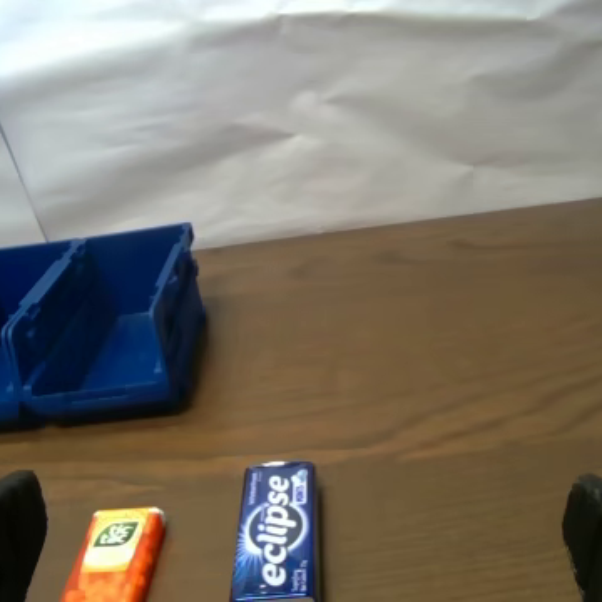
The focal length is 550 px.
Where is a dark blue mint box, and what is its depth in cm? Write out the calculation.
Location: (276, 552)
Endpoints: (238, 531), (318, 531)
Size in the image = 318 − 238 = 80 px
Real size ≈ 3.9 cm
Distance = focal length × real size / size in the image = 550 × 3.9 / 80 = 26.8 cm
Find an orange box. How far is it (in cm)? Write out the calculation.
Location: (109, 577)
Endpoints: (82, 546), (154, 568)
Size in the image = √((154 − 82)² + (568 − 546)²) = 75 px
Real size ≈ 3.9 cm
Distance = focal length × real size / size in the image = 550 × 3.9 / 75 = 28.6 cm
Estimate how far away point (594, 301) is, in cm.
44.4
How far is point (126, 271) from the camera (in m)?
0.488
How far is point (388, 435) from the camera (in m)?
0.344
